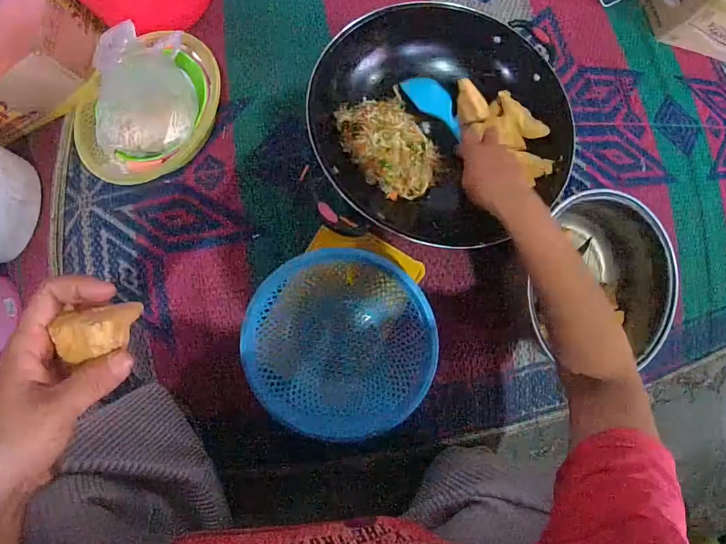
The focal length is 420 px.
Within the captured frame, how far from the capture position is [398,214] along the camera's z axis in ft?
1.915

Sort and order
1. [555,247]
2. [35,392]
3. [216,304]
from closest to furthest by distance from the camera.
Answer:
[35,392], [555,247], [216,304]

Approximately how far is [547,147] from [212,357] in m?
0.560

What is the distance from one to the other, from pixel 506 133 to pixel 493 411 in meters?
0.402

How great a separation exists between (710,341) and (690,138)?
38.6 centimetres

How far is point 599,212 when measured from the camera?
546 mm

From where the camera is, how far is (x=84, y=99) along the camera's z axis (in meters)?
0.497

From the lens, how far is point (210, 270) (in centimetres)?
56.2

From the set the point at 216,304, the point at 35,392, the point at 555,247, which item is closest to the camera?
the point at 35,392

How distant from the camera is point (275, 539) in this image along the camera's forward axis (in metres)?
0.239

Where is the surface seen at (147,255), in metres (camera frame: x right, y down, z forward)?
(-0.317, -0.025, 0.560)

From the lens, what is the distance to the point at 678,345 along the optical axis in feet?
1.920

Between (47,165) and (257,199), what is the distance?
0.400 metres

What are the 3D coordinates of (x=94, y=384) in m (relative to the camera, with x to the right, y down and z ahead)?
(-0.131, 0.054, 0.168)

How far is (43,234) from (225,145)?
35.3 cm

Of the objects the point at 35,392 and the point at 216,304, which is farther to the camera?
the point at 216,304

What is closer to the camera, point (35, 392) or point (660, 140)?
point (35, 392)

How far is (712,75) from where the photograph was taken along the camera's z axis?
0.591m

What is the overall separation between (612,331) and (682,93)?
0.662 m

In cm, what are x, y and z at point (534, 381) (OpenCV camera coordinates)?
(25.9, 16.3, 57.7)

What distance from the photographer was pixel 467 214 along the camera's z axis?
1.899 ft

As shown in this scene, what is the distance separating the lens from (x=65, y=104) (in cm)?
54.4
